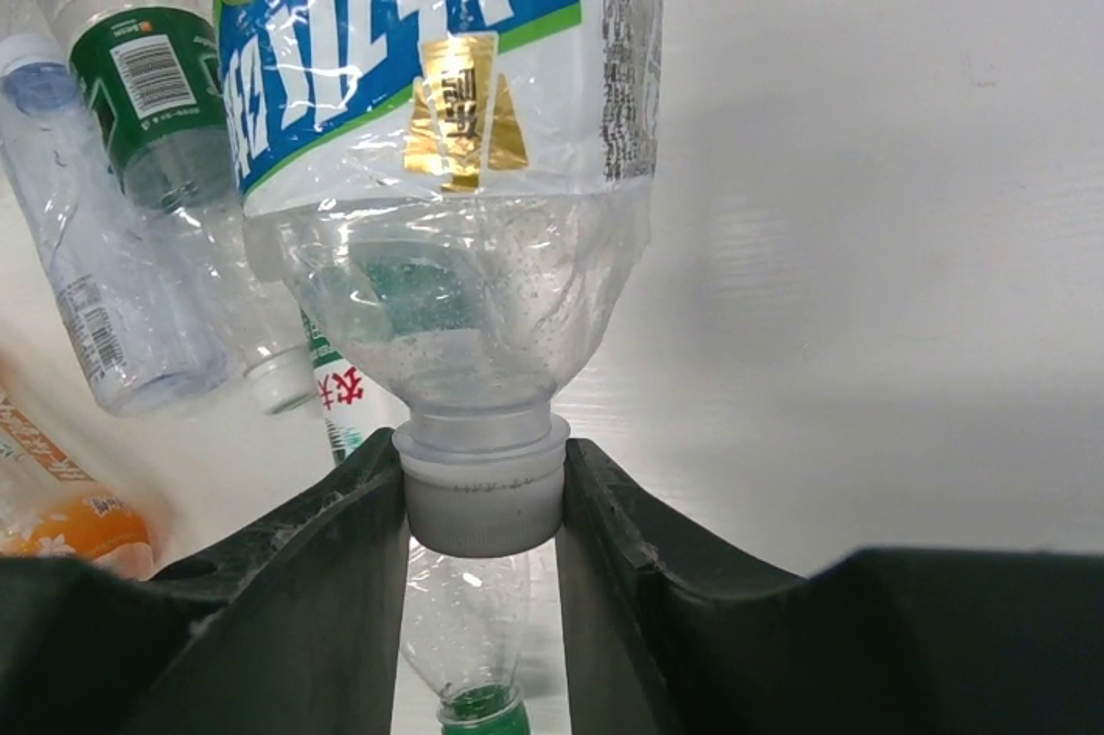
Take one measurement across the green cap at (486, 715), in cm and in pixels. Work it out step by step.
Physical size ≈ 3.2 cm
Edge pixels: (439, 715), (526, 715)
Size in the image = 526 - 439 = 87 px
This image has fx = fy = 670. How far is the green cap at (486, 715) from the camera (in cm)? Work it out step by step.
Depth = focal length × physical size / size in the image = 670 × 3.2 / 87 = 24.6 cm
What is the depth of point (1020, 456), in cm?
21.5
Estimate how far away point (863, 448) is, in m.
0.230
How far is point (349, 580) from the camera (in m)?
0.083
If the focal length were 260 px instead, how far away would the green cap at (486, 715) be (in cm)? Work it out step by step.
Depth = focal length × physical size / size in the image = 260 × 3.2 / 87 = 9.6 cm
